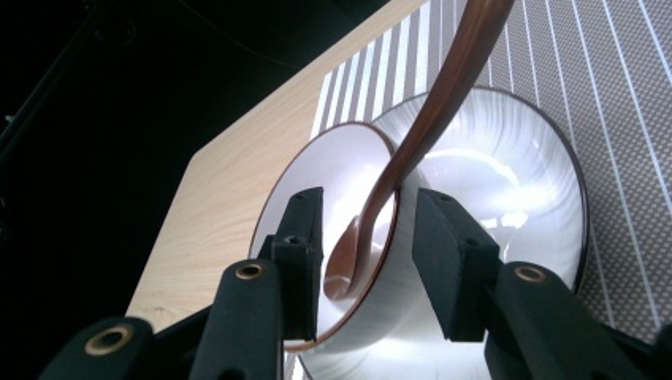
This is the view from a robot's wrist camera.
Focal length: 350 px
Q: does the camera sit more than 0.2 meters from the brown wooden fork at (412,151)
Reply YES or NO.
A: NO
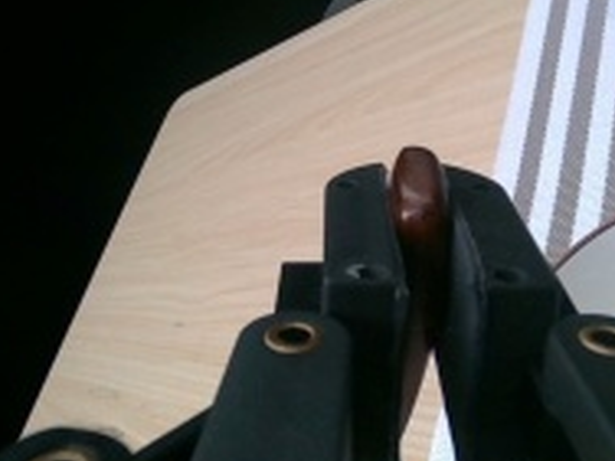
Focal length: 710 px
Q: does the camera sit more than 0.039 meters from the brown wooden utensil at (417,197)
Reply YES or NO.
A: YES
